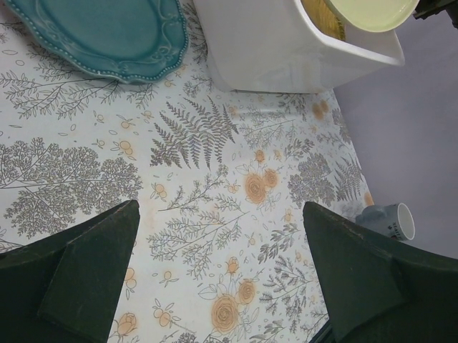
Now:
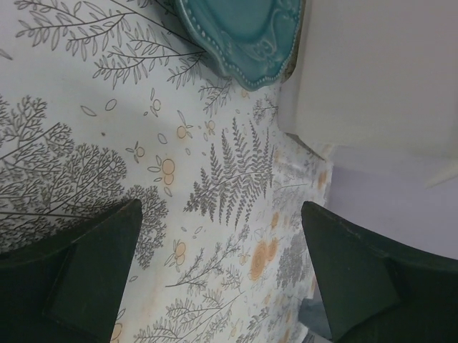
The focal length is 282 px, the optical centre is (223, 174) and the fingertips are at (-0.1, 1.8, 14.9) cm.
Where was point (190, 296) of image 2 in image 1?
[185, 216]
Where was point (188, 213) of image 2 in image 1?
[155, 166]
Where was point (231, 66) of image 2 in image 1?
[129, 77]
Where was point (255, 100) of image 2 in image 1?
[183, 83]
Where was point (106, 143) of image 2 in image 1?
[78, 144]
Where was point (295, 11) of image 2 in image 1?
[178, 15]
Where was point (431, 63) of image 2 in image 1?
out of view
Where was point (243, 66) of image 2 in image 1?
[141, 72]
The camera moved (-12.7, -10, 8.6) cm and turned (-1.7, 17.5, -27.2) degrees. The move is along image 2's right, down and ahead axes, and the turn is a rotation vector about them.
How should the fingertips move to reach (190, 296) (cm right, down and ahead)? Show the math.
In image 1: (185, 216)
Lens distortion: small
With the camera's turn undone = (185, 216) rotated by (1.7, -17.5, 27.2) degrees = (79, 166)
Parallax in y = 166 - 296 = -130 px
Pixels from centre = 166 - 174 = -8 px
Depth = (focal length * move down - pixels from centre * move ahead) / parallax = (282 * (-10) - (-8) * 8.6) / (-130) = (-2820 - (-68.8)) / (-130) = -2751.2 / (-130) = 21.2 cm
Right of the camera = (x - centre x) * depth / focal length = (190 - 223) * 21.2 / 282 = -2.5 cm
Down from the camera = (y - centre y) * depth / focal length = (296 - 174) * 21.2 / 282 = 9.2 cm
From the fingertips = (right, down, depth) - fingertips = (-2.5, 9.2, 21.2) - (-0.1, 1.8, 14.9) = (-2.4, 7.4, 6.3) cm
Between the fingers? no
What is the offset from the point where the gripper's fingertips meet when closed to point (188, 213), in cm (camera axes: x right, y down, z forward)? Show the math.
In image 1: (155, 166)
Lens distortion: small
With the camera's turn undone = (155, 166) rotated by (1.7, -17.5, 27.2) degrees = (72, 100)
Parallax in x = 72 - 188 = -116 px
Pixels from centre = 72 - 223 = -151 px
Depth = (focal length * move right - pixels from centre * move ahead) / parallax = (282 * (-12.7) - (-151) * 8.6) / (-116) = (-3581.4 - (-1298.6)) / (-116) = -2282.8 / (-116) = 19.7 cm
Right of the camera = (x - centre x) * depth / focal length = (188 - 223) * 19.7 / 282 = -2.4 cm
Down from the camera = (y - centre y) * depth / focal length = (213 - 174) * 19.7 / 282 = 2.7 cm
From the fingertips = (right, down, depth) - fingertips = (-2.4, 2.7, 19.7) - (-0.1, 1.8, 14.9) = (-2.3, 0.9, 4.8) cm
Between the fingers? no
